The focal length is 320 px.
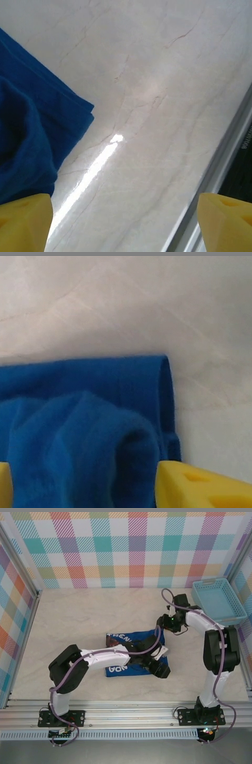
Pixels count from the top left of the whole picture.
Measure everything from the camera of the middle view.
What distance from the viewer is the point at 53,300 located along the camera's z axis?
15.6 cm

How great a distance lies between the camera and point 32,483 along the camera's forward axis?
134 millimetres

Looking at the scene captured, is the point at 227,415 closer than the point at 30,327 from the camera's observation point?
Yes

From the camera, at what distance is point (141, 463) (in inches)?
5.37

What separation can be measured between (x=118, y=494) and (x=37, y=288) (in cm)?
10.4

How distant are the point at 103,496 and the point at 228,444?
5.7 centimetres

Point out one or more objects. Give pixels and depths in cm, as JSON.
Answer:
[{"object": "shirt", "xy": [65, 405], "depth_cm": 14.5}]

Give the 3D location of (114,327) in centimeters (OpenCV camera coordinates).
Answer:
(-0.6, -2.5, 14.9)

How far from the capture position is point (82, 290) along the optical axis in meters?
0.150

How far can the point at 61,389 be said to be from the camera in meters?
0.160

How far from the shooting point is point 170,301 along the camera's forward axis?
0.456 ft

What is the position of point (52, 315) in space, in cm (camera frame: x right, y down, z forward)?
(-3.7, -3.4, 15.8)

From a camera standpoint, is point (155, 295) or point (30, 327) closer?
point (155, 295)

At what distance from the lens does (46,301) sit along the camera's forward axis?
15.8cm

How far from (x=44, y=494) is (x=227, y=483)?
8.0 cm

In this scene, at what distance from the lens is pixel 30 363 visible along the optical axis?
16.9cm

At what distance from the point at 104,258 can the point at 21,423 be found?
8.5cm
